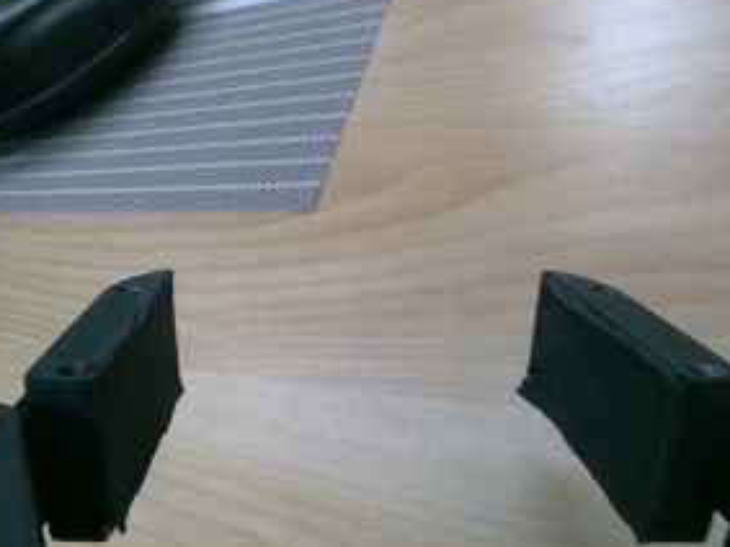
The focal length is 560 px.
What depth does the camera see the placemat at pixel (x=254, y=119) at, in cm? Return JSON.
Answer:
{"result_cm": 24.3}
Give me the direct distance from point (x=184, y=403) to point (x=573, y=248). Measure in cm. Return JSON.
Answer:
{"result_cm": 12.4}
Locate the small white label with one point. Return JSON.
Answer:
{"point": null}
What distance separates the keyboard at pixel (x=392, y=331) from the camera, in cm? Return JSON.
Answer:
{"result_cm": null}
